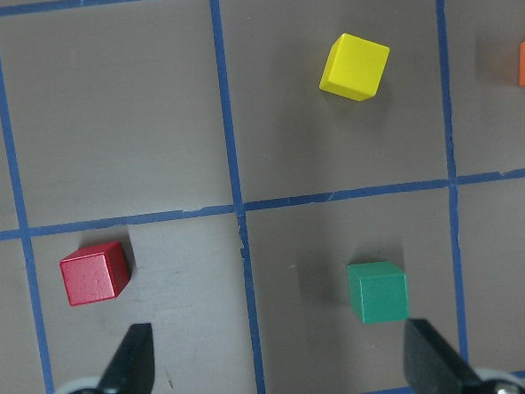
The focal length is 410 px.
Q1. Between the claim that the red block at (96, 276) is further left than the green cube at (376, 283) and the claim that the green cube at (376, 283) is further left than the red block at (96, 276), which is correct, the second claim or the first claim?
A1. The first claim.

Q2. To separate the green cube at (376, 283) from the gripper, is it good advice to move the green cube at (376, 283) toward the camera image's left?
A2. No.

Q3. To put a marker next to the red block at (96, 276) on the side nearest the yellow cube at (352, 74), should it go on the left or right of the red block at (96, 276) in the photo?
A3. Right.

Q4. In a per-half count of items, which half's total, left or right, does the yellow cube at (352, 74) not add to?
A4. Left.

